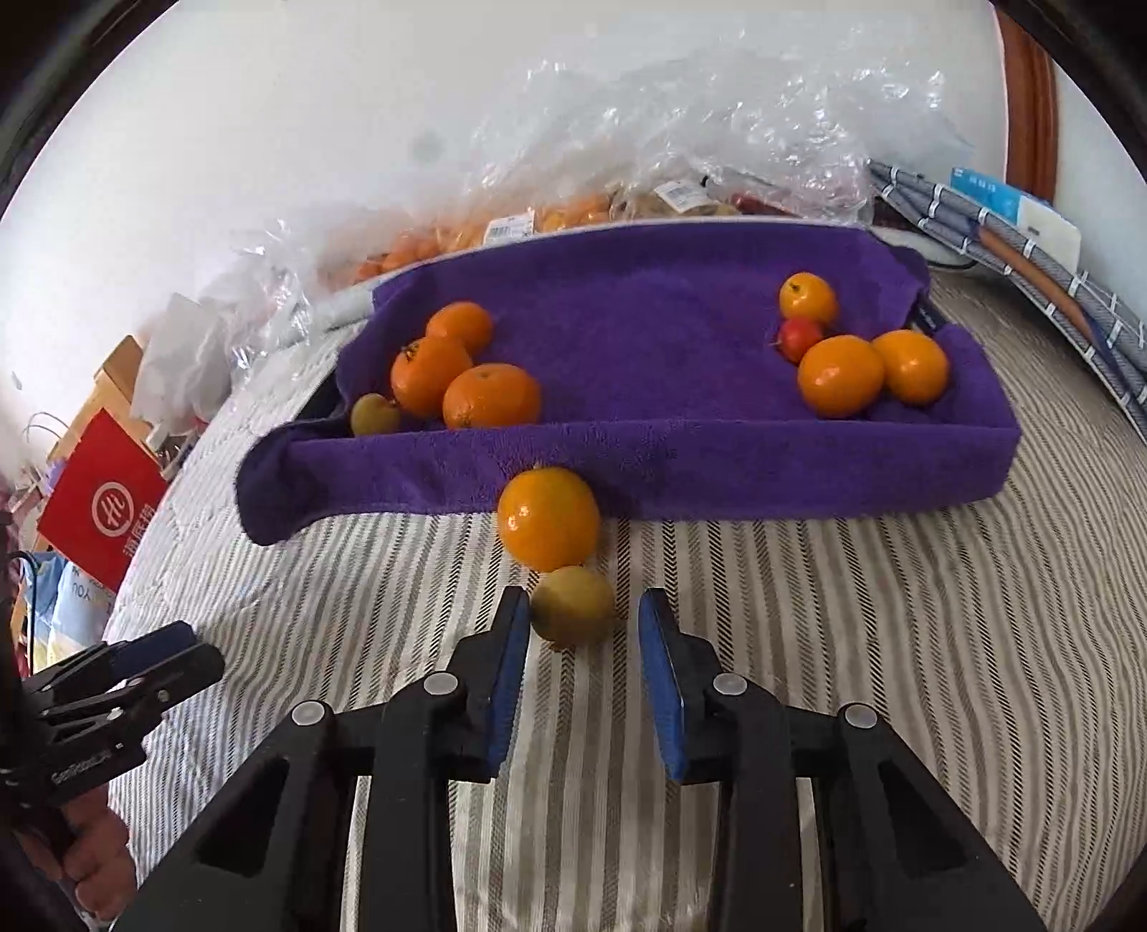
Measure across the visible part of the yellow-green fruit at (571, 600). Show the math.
True size ≈ 2.4 cm
Endpoints: (567, 567), (578, 646)
Size in pixels = √((578 - 567)² + (646 - 567)²) = 80 px
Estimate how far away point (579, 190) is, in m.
0.338
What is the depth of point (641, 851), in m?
0.086
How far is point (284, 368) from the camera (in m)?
0.326
